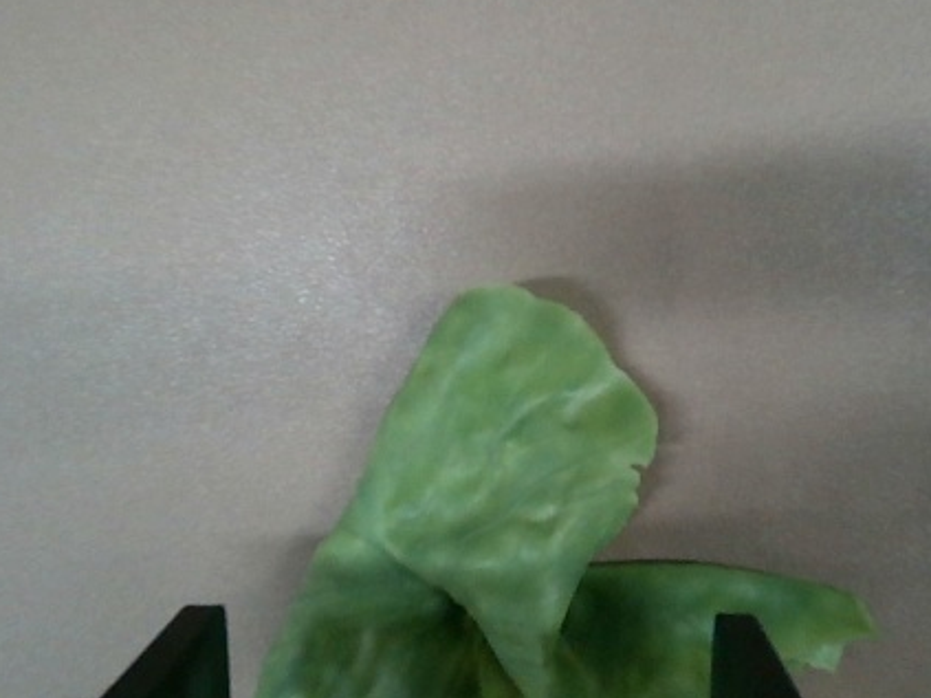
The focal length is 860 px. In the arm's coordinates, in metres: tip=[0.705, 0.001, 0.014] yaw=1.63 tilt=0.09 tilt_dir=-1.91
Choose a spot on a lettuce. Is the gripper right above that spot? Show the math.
Lettuce: pixel (496, 542)
Spot straight below the gripper: (474, 644)
Error right in the picture ≈ 0.005 m
Error up in the picture ≈ 0.023 m
Picture right, in the arm's axes = (cos(yaw), sin(yaw)) = (cos(1.63), sin(1.63)) = (-0.059, 0.998)
Picture up, in the arm's axes = (-sin(yaw), cos(yaw)) = (-0.998, -0.059)
Move = error right × picture right + error up × picture up = 0.005 × (-0.059, 0.998) + 0.023 × (-0.998, -0.059) = (-0.023, 0.004) m
Target = tip + move = (0.705, 0.001) + (-0.023, 0.004) = (0.682, 0.005) m
Length of the move = √((-0.023)² + 0.004²) = 0.023 m
Lined up (within 0.02 m)? 0.023 ≥ 0.02, so no
